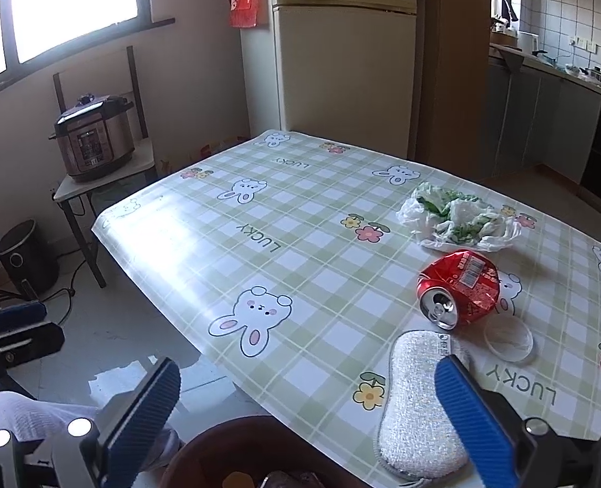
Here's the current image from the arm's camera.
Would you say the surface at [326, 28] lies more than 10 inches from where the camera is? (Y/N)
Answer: Y
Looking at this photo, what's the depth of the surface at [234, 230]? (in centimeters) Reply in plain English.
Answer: The depth of the surface at [234, 230] is 50.7 centimeters.
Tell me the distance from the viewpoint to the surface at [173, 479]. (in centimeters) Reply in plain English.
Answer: The camera sees the surface at [173, 479] at a depth of 29.2 centimeters.
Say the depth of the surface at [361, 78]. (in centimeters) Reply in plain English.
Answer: The surface at [361, 78] lies at roughly 87.2 centimeters from the camera.
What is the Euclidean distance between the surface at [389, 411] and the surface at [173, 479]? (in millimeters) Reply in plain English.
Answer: Going straight from the surface at [389, 411] to the surface at [173, 479] covers 276 millimeters.
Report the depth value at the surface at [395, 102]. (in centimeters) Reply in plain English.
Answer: Looking through the camera, the surface at [395, 102] is about 96.9 centimeters away.
